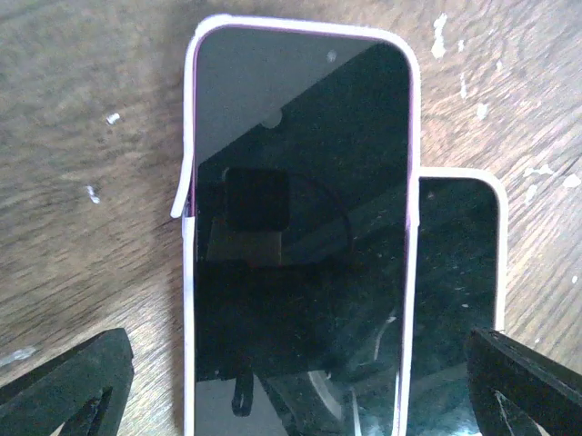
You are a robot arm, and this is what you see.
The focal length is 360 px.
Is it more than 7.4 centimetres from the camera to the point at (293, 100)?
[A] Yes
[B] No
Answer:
[A] Yes
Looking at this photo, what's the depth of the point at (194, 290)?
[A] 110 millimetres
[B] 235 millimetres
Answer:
[A] 110 millimetres
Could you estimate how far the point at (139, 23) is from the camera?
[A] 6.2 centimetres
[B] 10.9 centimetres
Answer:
[B] 10.9 centimetres
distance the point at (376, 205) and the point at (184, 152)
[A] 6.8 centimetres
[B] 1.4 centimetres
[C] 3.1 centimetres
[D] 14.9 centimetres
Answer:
[A] 6.8 centimetres
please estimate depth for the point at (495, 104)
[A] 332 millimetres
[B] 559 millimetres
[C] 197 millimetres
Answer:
[C] 197 millimetres
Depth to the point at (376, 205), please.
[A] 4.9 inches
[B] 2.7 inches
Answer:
[A] 4.9 inches
